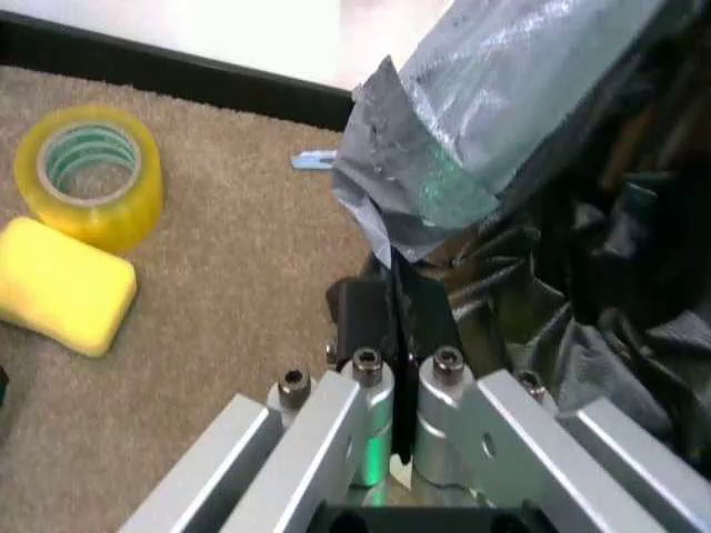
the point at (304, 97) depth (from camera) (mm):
494
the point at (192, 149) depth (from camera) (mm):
448
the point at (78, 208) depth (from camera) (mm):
331
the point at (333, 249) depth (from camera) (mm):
454
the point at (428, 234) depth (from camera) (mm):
121
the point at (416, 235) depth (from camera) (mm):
122
